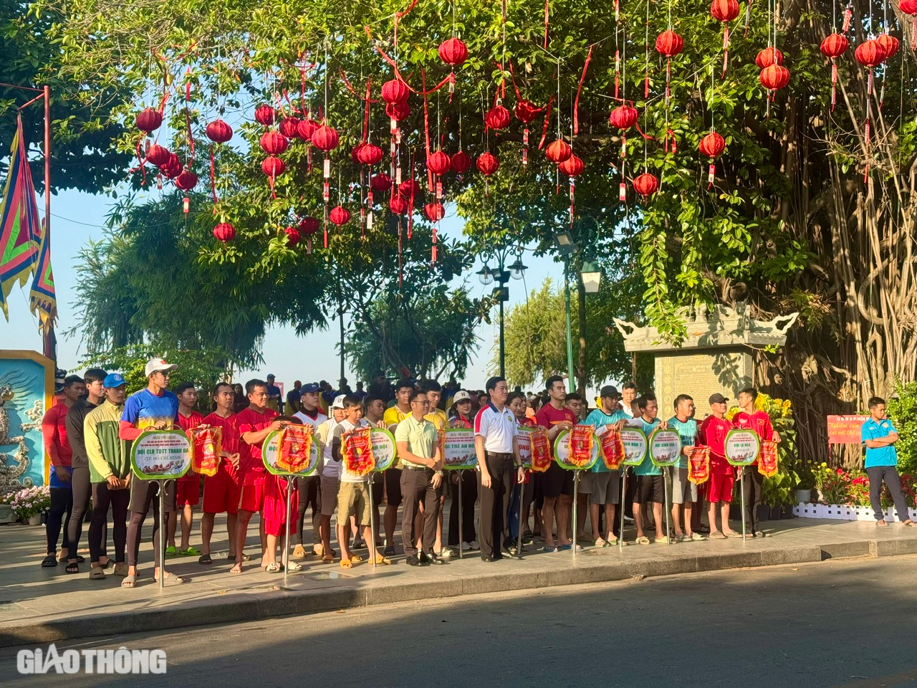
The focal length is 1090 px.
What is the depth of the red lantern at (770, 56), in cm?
1242.2
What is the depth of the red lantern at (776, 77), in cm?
1214.1
